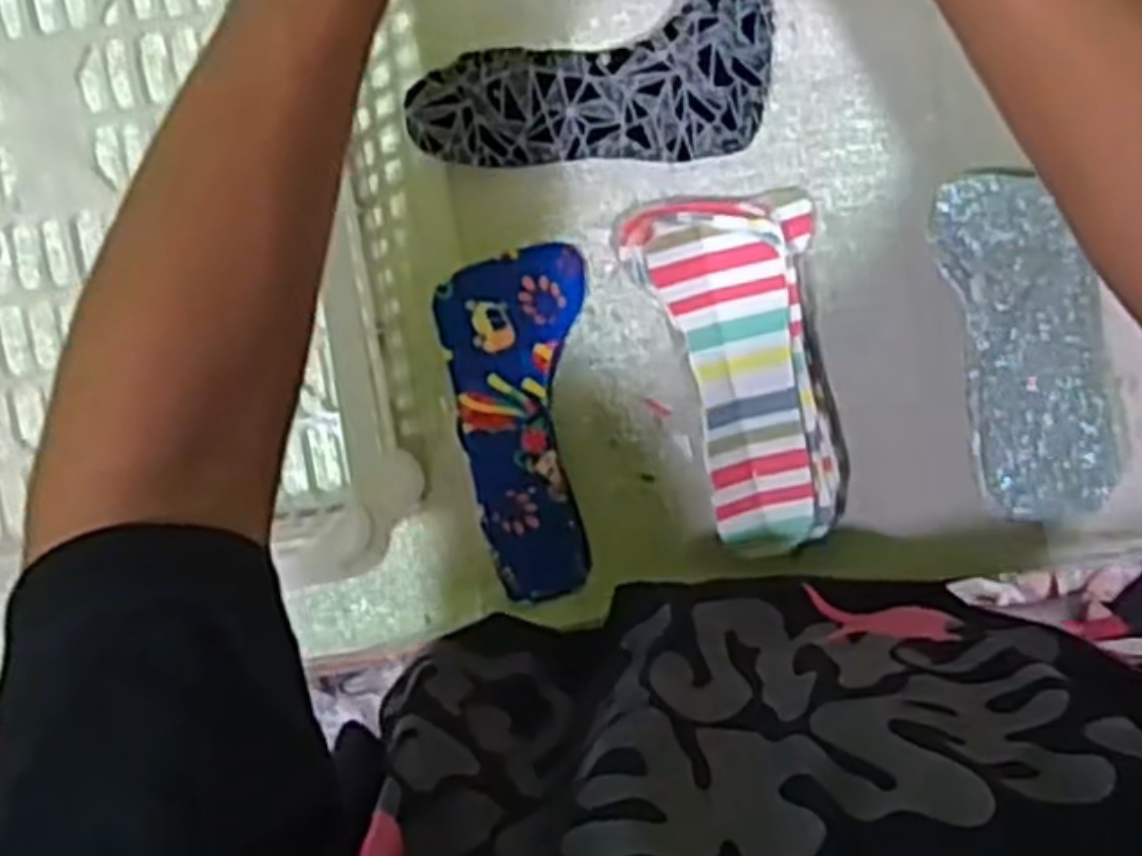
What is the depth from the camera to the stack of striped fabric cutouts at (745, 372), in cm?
62.6
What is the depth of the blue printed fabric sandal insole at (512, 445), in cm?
64.2
